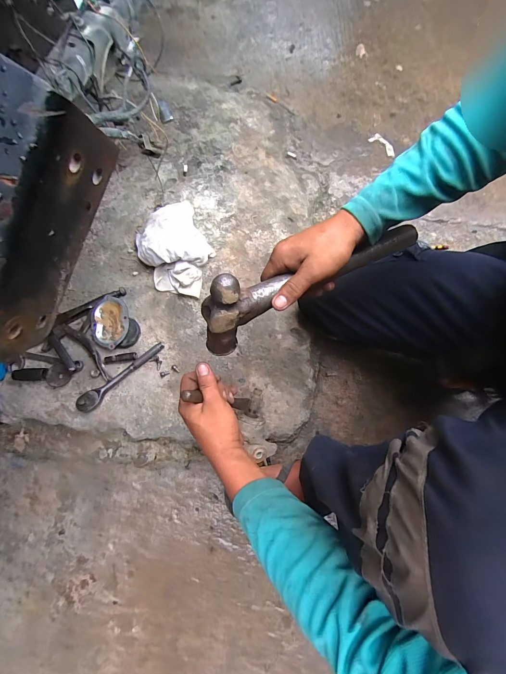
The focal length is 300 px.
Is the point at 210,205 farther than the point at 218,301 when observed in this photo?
Yes

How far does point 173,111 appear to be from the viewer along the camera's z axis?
792mm

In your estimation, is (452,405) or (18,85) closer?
(18,85)

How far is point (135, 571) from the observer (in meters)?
0.545

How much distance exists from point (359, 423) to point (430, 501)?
0.491 metres

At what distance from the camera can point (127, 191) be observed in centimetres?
71.7

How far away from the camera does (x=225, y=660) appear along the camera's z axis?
51.1cm

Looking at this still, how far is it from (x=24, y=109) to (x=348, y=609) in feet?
1.230

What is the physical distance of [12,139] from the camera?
120mm

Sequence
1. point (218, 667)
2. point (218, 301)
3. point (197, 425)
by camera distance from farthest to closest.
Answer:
point (218, 667)
point (197, 425)
point (218, 301)

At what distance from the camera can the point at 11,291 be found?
147mm

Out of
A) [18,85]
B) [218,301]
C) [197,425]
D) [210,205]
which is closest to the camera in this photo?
[18,85]

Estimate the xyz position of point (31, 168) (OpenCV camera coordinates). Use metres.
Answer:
(-0.093, -0.071, 0.125)

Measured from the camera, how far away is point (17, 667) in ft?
1.665

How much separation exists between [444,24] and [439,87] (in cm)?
30.3

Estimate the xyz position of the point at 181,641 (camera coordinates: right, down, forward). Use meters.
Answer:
(-0.124, 0.529, 0.517)

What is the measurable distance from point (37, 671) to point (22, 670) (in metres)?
0.026

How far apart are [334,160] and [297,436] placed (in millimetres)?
730

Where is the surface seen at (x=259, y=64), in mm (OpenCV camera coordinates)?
(19, -848, 928)

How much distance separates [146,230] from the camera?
64.2cm

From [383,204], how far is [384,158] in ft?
2.182

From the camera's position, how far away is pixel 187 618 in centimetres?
52.7

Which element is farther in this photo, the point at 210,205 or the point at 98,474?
the point at 210,205
